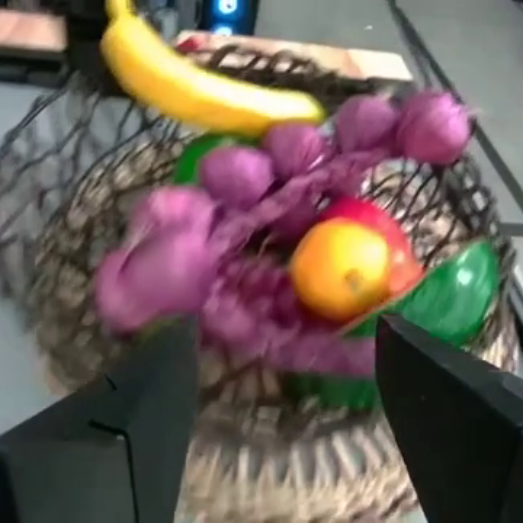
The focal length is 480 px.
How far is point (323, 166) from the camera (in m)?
0.332
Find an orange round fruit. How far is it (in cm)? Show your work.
Position in the image: (340, 260)
Endpoints: (340, 220), (340, 320)
Span in pixels = 320 - 220 = 100 px
Actual span ≈ 5.5 cm
Distance from the camera = focal length × actual span / span in pixels = 480 × 5.5 / 100 = 26.4 cm
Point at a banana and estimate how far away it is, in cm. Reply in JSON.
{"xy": [221, 103], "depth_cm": 32.5}
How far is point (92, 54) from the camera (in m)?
0.450
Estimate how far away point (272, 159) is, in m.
0.322
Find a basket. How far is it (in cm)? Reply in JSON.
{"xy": [292, 458], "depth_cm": 28.7}
